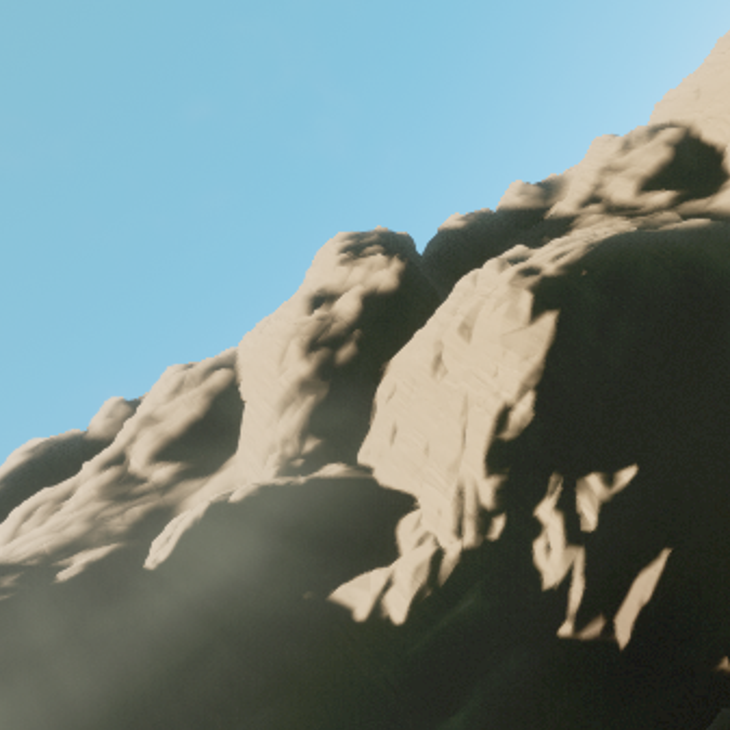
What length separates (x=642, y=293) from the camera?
5646 cm

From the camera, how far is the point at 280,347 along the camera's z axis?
79.7 m

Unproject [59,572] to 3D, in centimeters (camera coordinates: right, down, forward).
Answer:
(-2654, 1877, 6925)

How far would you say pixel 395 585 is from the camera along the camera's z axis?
53.3m

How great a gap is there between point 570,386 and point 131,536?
4802cm

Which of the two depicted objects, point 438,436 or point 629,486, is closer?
point 629,486

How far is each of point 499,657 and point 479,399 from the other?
18.7 metres

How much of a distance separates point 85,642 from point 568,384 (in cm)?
4479

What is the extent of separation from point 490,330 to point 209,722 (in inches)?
1464

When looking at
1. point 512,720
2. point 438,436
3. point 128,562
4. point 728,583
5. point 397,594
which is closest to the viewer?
point 512,720

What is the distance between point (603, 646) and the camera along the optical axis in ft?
144

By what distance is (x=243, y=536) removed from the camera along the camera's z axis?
65.3 m

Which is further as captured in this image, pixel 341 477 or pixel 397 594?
pixel 341 477

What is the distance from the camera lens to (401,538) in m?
56.9

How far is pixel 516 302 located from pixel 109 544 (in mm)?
46588

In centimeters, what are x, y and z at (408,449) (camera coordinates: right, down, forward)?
(420, 743, 6110)

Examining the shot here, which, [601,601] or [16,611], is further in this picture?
[16,611]

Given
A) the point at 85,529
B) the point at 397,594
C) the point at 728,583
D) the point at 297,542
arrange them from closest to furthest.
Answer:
the point at 728,583 → the point at 397,594 → the point at 297,542 → the point at 85,529

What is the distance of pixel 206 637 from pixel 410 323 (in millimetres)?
36922

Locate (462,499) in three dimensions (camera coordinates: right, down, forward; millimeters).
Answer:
(7833, 10434, 53290)

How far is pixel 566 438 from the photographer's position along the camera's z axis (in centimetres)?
5029

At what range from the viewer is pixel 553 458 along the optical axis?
1980 inches

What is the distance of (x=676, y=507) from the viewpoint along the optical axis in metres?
46.3
